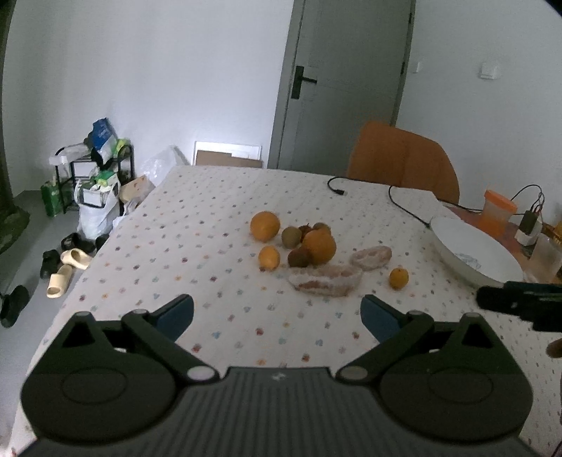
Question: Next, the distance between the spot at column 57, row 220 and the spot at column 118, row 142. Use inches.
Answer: 31.4 inches

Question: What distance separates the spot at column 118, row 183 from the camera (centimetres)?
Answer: 139.9 centimetres

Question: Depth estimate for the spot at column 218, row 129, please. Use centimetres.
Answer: 162.3 centimetres

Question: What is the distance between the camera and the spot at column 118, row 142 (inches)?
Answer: 57.8 inches

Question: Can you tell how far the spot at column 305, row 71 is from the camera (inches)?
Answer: 57.4 inches

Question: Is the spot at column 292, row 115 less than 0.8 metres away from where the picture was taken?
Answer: no

